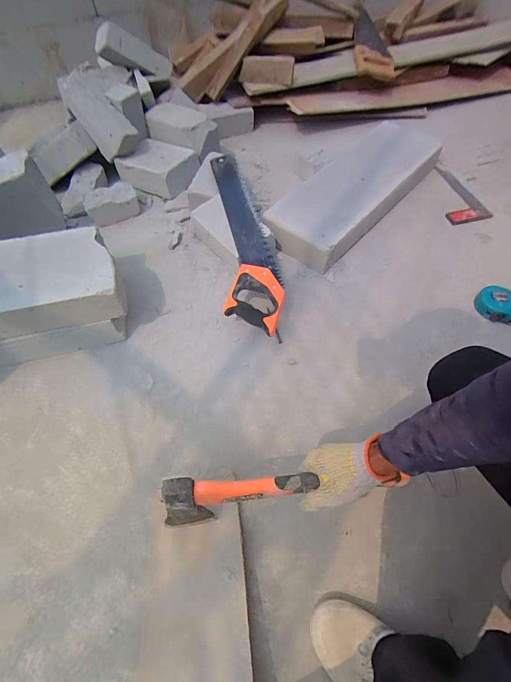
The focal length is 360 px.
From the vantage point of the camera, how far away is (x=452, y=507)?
0.575 meters

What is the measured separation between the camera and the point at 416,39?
1.166 m

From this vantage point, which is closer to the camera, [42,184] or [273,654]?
[273,654]

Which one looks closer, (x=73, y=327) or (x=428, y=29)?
(x=73, y=327)

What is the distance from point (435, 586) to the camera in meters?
0.526

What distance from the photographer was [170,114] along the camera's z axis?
1.042 meters

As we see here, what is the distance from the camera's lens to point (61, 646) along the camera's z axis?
505 mm

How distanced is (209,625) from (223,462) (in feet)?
0.729

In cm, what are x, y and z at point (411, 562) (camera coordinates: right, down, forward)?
(23.8, 33.9, 54.4)

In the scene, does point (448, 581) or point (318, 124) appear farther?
point (318, 124)

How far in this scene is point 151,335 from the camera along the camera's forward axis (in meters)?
0.774

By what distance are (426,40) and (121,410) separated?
1473mm

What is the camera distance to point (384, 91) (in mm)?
1119

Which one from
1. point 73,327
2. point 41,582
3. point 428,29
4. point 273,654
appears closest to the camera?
point 273,654

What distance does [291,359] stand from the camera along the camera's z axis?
72.5 cm

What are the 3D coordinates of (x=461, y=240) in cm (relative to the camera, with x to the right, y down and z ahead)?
(51.7, -25.3, 89.4)

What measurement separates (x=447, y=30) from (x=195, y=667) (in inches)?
70.37

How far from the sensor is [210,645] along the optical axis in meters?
0.464

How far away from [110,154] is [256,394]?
2.740ft

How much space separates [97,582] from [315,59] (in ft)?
4.722

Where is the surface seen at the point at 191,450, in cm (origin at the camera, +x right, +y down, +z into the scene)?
(-11.4, 19.5, 63.8)

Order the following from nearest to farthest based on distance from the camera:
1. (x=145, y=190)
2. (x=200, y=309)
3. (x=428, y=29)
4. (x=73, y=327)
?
1. (x=73, y=327)
2. (x=200, y=309)
3. (x=145, y=190)
4. (x=428, y=29)

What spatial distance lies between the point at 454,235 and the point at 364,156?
1.040ft
